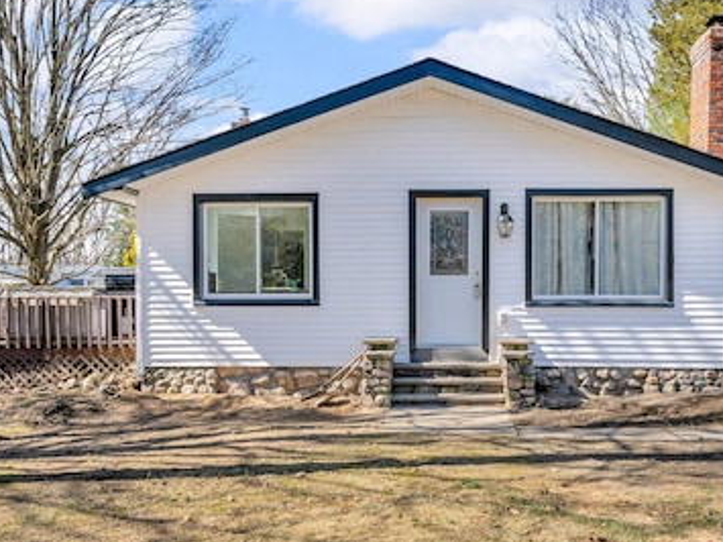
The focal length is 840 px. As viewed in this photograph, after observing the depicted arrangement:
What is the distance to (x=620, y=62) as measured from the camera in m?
26.5

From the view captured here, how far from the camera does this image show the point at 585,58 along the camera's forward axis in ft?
88.2

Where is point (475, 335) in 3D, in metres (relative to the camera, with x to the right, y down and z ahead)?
(1.58, 0.89, 11.44)

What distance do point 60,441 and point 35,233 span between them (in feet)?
30.8

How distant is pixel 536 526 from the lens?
17.0 ft

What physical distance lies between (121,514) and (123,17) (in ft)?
46.7

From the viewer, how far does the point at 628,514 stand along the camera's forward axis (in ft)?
17.8

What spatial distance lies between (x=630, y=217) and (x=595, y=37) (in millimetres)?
17407

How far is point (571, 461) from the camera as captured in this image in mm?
7118

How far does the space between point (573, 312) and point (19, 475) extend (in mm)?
7108

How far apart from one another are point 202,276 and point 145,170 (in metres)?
1.56

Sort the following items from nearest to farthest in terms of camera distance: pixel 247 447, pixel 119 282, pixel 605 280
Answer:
pixel 247 447
pixel 605 280
pixel 119 282

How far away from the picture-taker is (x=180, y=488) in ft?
21.0

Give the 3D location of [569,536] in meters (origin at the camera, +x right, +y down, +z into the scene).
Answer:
(1.27, 1.62, 4.96)

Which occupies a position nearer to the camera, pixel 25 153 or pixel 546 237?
pixel 546 237

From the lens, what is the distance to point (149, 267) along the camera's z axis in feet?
38.2

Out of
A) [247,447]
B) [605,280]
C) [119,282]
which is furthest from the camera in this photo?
[119,282]

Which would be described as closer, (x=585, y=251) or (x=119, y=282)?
(x=585, y=251)

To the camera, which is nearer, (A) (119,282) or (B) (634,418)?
(B) (634,418)

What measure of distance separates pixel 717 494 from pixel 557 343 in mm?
5223

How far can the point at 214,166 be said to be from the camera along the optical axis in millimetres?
11608

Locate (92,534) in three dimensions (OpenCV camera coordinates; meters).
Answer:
(-1.67, 1.64, 5.23)

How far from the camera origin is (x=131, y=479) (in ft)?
21.9
